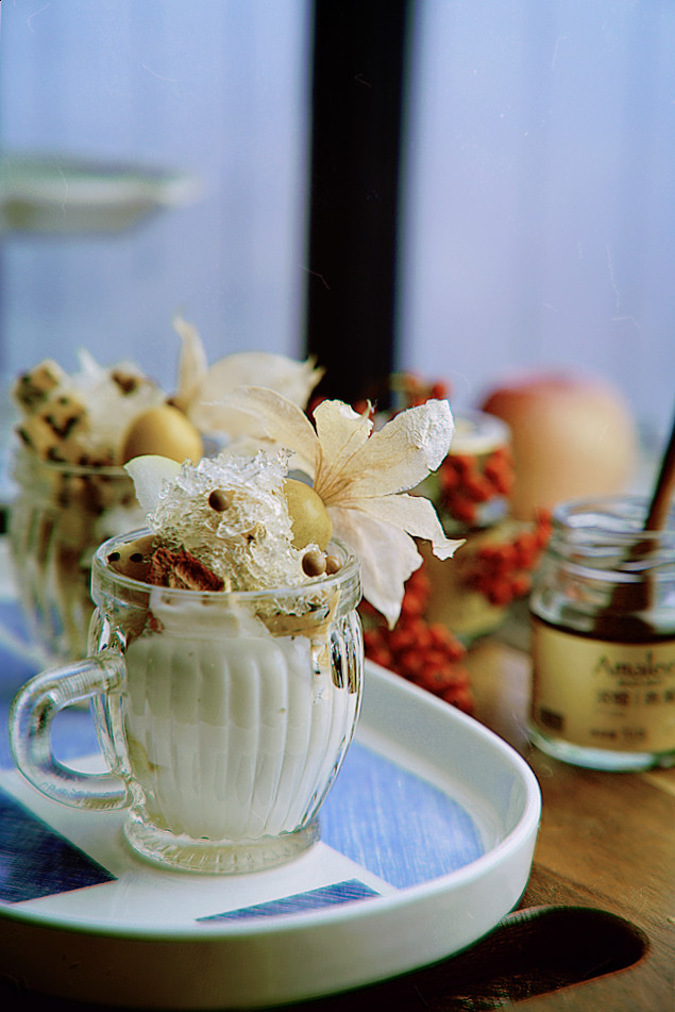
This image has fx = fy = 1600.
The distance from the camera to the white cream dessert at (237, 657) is 40 centimeters.
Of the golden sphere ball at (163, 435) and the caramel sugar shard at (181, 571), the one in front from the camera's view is the caramel sugar shard.
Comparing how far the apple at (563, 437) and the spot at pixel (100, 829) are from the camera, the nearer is the spot at pixel (100, 829).
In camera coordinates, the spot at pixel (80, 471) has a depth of 52 centimeters.
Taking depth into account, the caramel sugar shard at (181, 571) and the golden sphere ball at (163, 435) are 9 centimeters apart.
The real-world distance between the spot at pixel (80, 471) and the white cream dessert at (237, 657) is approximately 14 centimeters.
